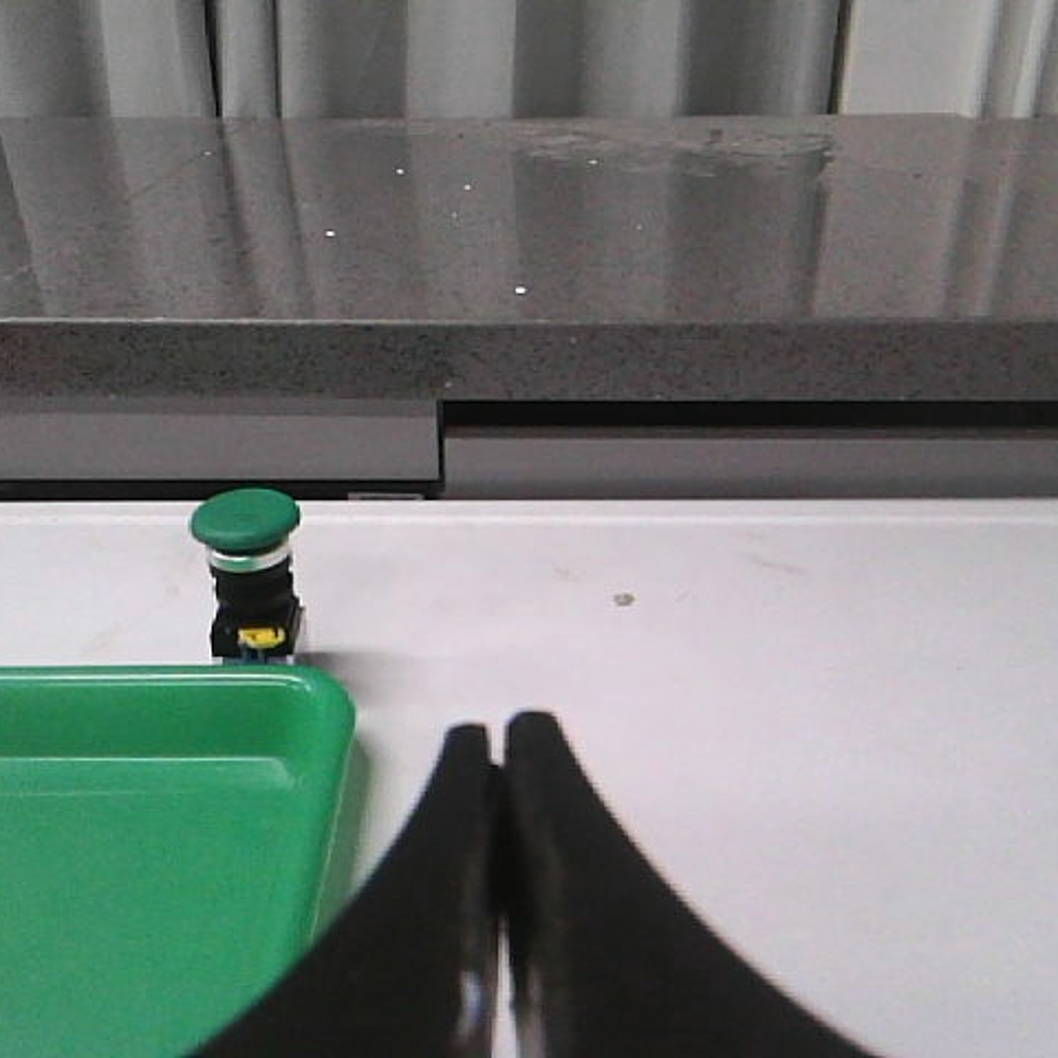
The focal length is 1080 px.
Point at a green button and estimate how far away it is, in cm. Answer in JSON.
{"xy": [245, 519], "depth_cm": 38.3}
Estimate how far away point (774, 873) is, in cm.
34.0
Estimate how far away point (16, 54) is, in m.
1.064
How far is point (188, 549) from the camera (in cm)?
51.9
